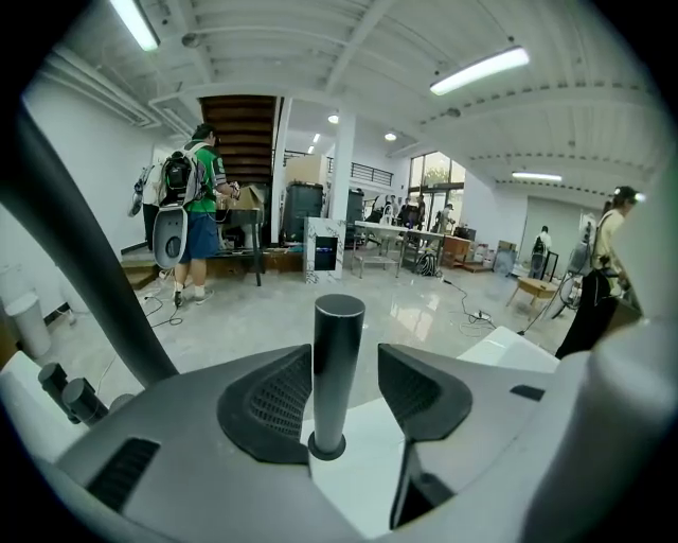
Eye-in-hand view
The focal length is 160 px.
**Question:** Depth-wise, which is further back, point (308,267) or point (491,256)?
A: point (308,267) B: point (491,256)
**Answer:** B: point (491,256)

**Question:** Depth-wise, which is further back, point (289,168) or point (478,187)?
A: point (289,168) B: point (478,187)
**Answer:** B: point (478,187)

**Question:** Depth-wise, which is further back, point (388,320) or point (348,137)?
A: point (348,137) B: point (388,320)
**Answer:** A: point (348,137)

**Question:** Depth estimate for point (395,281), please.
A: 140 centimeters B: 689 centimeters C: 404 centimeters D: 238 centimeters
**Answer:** D: 238 centimeters

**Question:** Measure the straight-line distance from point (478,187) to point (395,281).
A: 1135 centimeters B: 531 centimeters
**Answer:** B: 531 centimeters

